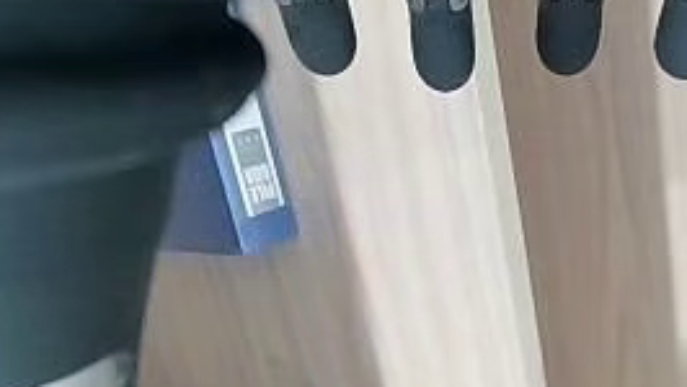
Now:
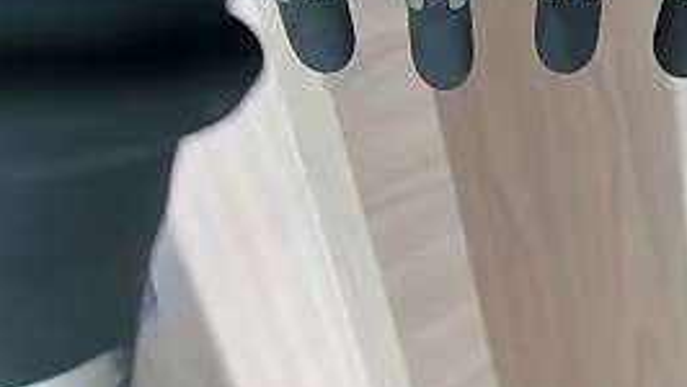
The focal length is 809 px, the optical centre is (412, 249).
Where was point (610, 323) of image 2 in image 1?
[599, 307]
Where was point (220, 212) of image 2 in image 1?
[377, 155]
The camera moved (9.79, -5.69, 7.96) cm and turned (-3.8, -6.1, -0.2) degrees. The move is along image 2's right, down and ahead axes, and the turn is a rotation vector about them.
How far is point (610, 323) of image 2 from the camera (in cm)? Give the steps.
In image 1: (599, 307)
Lens distortion: small
Corrected for the turn = (599, 307) rotated by (3.8, 6.1, 0.2) degrees = (692, 255)
Shift in x = 692 - 610 = 82 px
Pixels from centre = 692 - 412 = 280 px
Depth = (focal length × move right - pixels from centre × move ahead) / shift = (809 × 9.79 - 280 × 7.96) / 82 = (7920.11 - 2228.8) / 82 = 5691.31 / 82 = 69.4 cm
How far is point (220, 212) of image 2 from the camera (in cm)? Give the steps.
In image 1: (377, 155)
Lens distortion: small
Corrected for the turn = (377, 155) rotated by (3.8, 6.1, 0.2) degrees = (464, 100)
Shift in x = 464 - 220 = 244 px
Pixels from centre = 464 - 412 = 52 px
Depth = (focal length × move right - pixels from centre × move ahead) / shift = (809 × 9.79 - 52 × 7.96) / 244 = (7920.11 - 413.92) / 244 = 7506.19 / 244 = 30.8 cm
